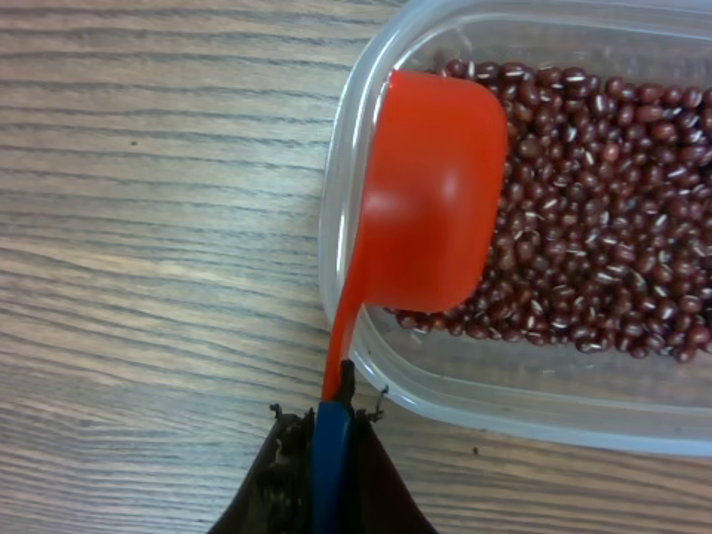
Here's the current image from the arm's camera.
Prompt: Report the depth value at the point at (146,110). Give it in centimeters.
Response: Roughly 18.3 cm

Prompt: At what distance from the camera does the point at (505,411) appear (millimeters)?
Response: Roughly 207 mm

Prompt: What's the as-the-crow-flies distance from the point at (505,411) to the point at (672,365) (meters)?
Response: Roughly 0.073 m

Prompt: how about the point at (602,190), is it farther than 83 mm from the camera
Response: Yes

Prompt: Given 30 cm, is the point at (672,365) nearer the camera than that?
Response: Yes

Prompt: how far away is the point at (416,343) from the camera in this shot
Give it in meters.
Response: Roughly 0.201 m

